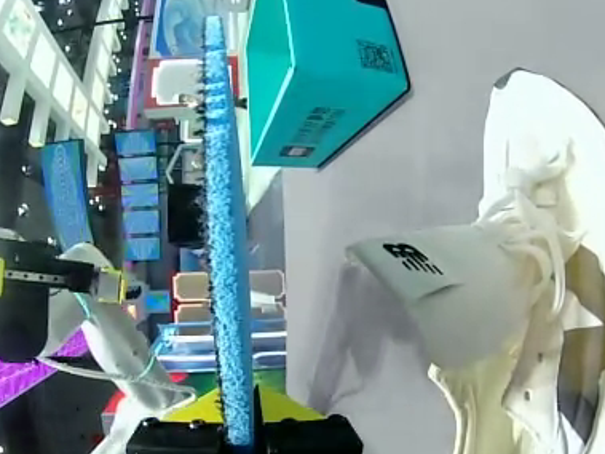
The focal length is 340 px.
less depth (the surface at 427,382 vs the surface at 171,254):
The surface at 427,382.
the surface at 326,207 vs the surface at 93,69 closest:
The surface at 326,207.
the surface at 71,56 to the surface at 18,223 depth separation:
0.92 m.
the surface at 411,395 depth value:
0.35 m.
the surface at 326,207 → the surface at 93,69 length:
8.92 m.
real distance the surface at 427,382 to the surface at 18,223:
7.90 m.
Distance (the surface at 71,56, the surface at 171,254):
5.81 m.
